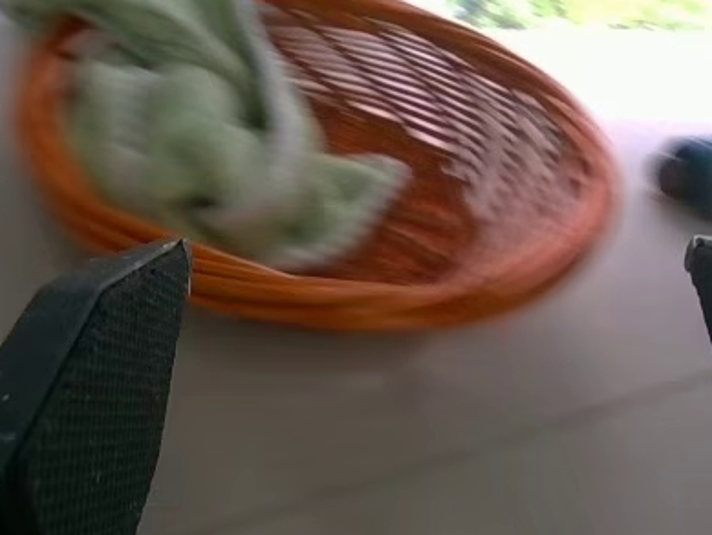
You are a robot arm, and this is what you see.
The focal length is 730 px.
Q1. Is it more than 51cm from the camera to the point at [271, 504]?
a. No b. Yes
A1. a.

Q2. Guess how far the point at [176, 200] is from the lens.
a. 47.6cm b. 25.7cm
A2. b.

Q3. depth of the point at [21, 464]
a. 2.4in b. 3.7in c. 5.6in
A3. a.

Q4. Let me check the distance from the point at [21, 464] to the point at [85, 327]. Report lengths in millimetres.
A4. 16mm

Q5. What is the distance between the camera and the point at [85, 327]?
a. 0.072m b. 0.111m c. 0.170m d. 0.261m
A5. a.

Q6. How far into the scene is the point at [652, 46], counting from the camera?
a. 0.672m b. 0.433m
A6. a.

